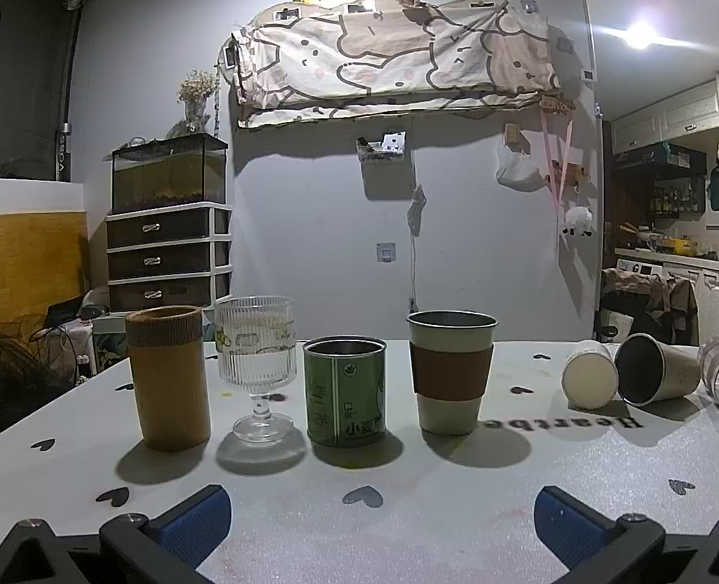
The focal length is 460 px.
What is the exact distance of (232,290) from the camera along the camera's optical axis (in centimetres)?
134.1

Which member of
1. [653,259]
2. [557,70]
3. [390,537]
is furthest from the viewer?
[653,259]

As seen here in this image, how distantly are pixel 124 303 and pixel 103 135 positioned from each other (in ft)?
2.056

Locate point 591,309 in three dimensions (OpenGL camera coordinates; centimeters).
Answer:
(69.8, -2.9, -126.8)

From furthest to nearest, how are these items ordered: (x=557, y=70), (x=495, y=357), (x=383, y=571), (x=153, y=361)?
(x=557, y=70)
(x=495, y=357)
(x=153, y=361)
(x=383, y=571)

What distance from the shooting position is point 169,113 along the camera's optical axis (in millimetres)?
1287

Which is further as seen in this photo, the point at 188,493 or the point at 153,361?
the point at 153,361

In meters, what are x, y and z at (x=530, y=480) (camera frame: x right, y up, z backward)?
(0.125, -0.133, -0.297)

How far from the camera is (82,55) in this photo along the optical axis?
1.279m

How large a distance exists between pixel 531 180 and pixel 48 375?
1337 millimetres

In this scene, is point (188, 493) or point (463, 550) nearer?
point (463, 550)

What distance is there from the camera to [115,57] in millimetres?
1275

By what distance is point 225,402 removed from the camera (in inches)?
18.76

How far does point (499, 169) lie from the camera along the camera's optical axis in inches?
48.84

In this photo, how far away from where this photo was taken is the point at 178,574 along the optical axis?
6.4 centimetres

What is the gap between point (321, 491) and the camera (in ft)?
0.970

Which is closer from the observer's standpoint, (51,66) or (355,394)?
(355,394)

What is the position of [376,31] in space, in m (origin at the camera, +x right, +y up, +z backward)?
(0.038, 0.777, -1.199)

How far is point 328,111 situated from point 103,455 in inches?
43.27

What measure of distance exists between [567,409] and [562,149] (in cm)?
100.9

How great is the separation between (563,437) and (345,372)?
20.4cm

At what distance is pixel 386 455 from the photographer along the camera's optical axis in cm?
34.8

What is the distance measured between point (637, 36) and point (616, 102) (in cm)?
107.1
